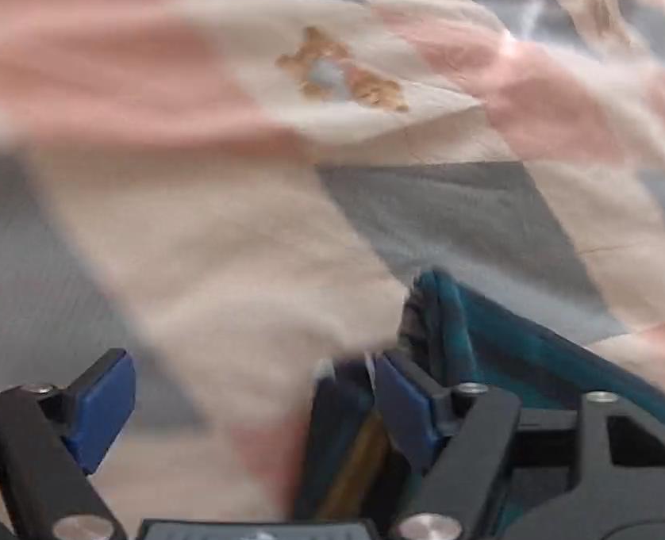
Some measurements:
(1) How far from the camera would you say the surface at (16, 150) is?
Solution: 216 mm
(2) Which object has the greater depth, the surface at (602, 60) or the surface at (219, 33)?
Solution: the surface at (602, 60)
(3) What's the range from the camera to the surface at (115, 204)?
Solution: 234 mm
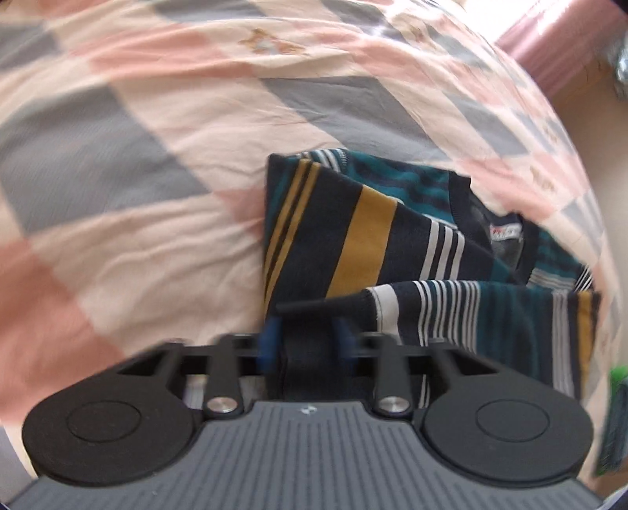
(4) How far from the camera would you say the surface at (136, 38) is?
Solution: 206 mm
(5) Which object has the greater depth, the surface at (286, 263) or the surface at (312, 131)?
Solution: the surface at (312, 131)
(6) What's the range from the camera to the surface at (411, 181)?
Solution: 239 mm
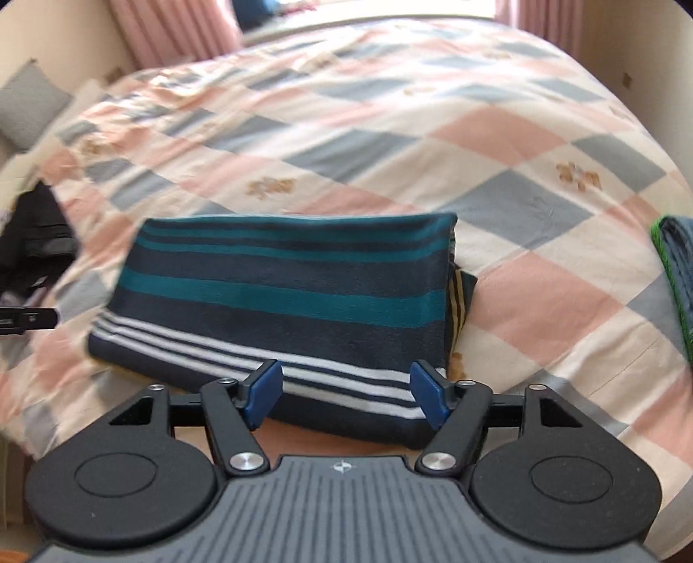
(7) How far from the camera would you say the surface at (105, 151) is?
Solution: 713 mm
(8) Which object has the greater depth, the surface at (128, 333) or the surface at (224, 375)?
Solution: the surface at (128, 333)
(9) What's the range from the camera to the surface at (439, 298)?
Solution: 283 mm
